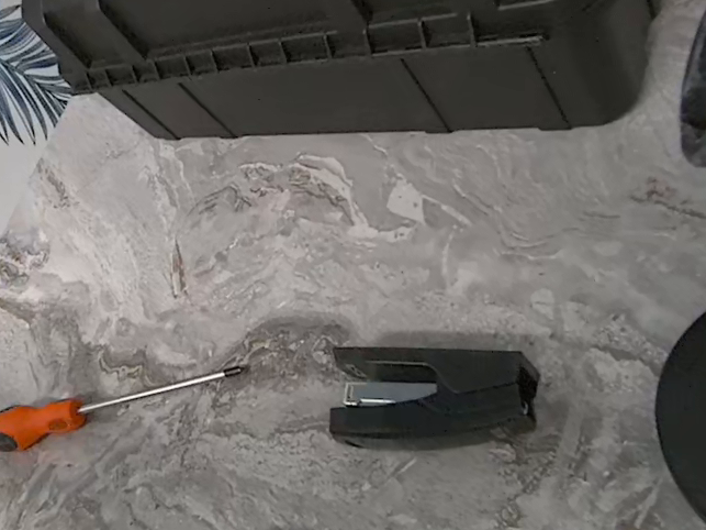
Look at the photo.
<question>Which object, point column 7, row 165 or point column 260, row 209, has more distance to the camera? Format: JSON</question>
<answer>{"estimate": "point column 7, row 165"}</answer>
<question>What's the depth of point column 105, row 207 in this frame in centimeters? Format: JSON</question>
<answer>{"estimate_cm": 65.7}</answer>
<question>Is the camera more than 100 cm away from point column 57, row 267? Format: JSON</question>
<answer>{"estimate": false}</answer>
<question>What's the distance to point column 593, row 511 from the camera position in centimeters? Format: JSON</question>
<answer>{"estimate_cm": 36.3}</answer>
